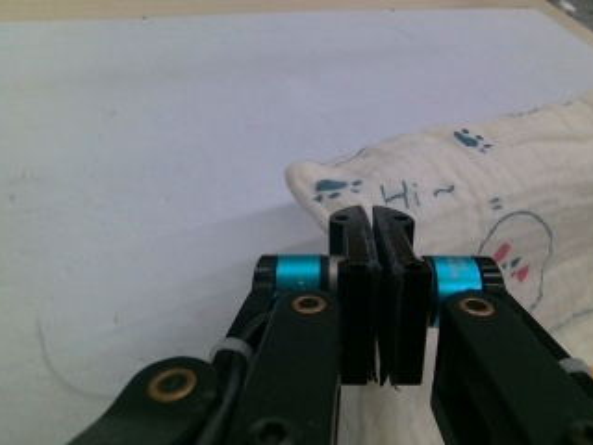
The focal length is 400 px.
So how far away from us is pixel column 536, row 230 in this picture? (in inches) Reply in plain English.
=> Looks like 6.1 inches.
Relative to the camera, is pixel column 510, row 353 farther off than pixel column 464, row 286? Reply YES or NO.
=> NO
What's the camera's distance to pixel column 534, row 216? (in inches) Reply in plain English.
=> I'd estimate 6.0 inches.
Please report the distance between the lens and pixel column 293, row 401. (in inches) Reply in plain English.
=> Estimated at 2.0 inches.
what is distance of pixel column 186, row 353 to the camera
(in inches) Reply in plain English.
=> 5.5 inches.
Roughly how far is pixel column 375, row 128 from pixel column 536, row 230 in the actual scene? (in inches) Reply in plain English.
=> 4.3 inches
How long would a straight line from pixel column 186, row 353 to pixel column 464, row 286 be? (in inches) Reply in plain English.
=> Just about 3.9 inches.
